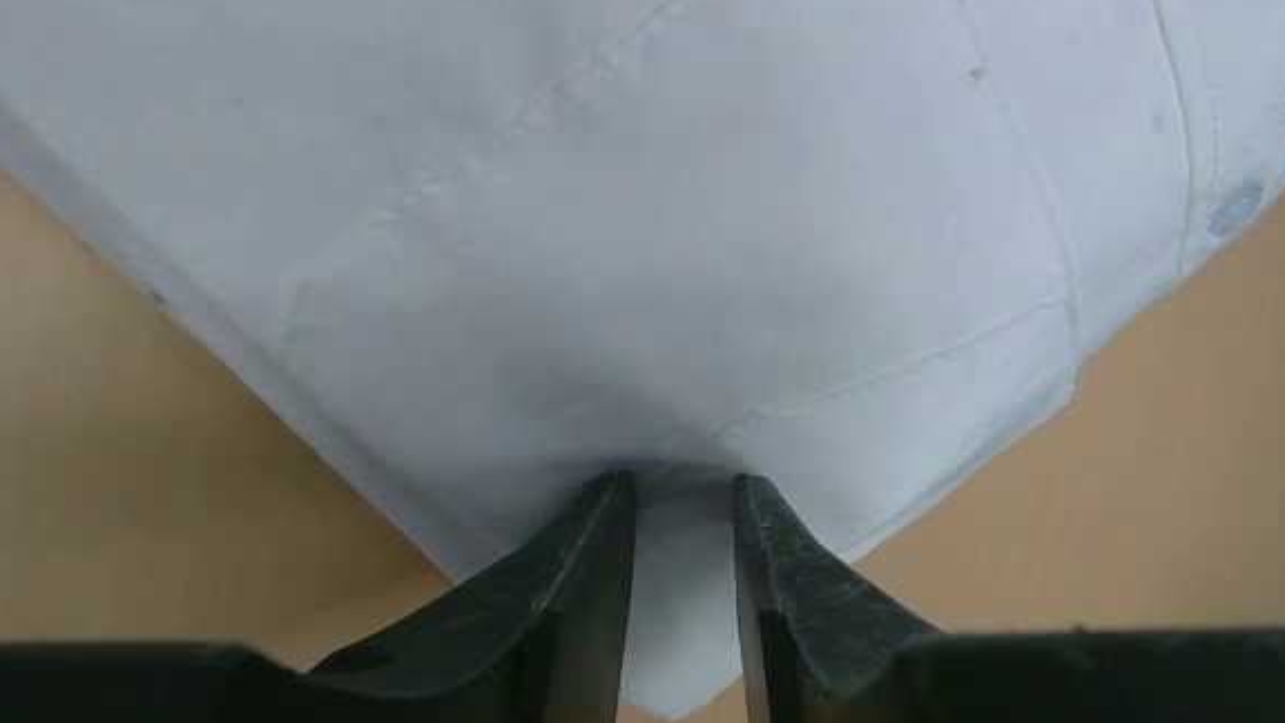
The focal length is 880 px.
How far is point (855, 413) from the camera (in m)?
0.14
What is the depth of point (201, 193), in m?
0.10
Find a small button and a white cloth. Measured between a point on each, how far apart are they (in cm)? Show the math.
Small button: at (1239, 204), depth ≈ 16.2 cm
White cloth: at (552, 166), depth ≈ 11.3 cm
Gap in the image plane ≈ 12.0 cm
Depth gap = 16.2 - 11.3 = 4.9 cm
Straight-line distance = √(gap in the image plane² + depth gap²) = √(12.0² + 4.9²) = 13.0 cm
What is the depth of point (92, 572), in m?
0.12
